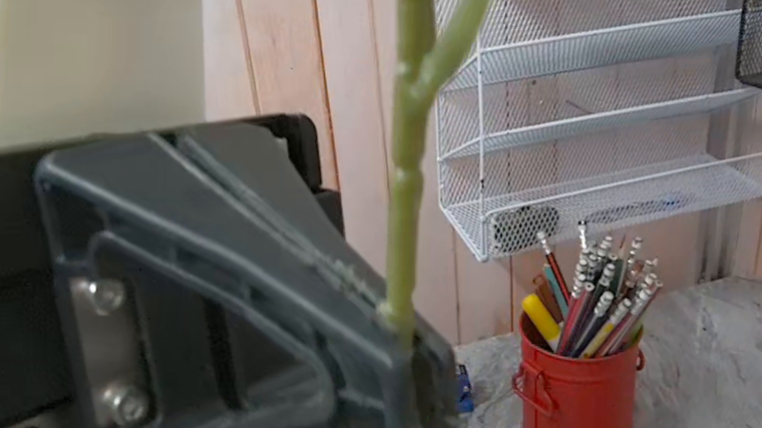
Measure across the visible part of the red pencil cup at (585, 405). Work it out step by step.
Physical span: about 8.9 cm
Edges: (519, 397), (632, 411)
Span in the image = sqrt((632 - 519)^2 + (411 - 397)^2) = 114 px
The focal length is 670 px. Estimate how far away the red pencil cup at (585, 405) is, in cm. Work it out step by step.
Distance = focal length * physical span / span in the image = 670 * 8.9 / 114 = 52.3 cm
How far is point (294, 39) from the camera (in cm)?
62.0
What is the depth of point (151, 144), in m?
0.123
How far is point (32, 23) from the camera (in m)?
0.133
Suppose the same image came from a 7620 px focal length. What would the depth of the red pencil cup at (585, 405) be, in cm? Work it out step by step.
Distance = focal length * physical span / span in the image = 7620 * 8.9 / 114 = 594.9 cm
